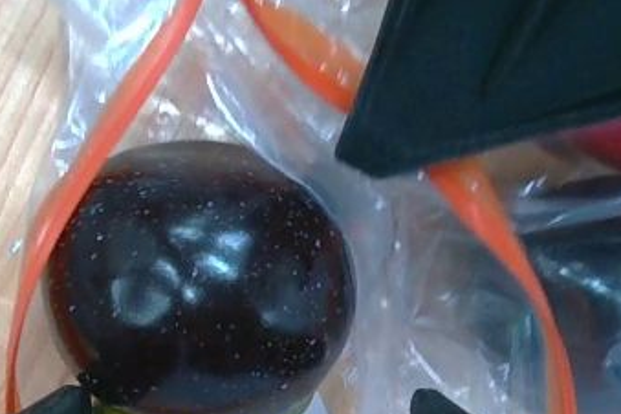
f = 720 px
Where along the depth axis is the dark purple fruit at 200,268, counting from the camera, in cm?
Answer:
12.9 centimeters
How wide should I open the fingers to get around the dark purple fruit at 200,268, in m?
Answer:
0.058 meters
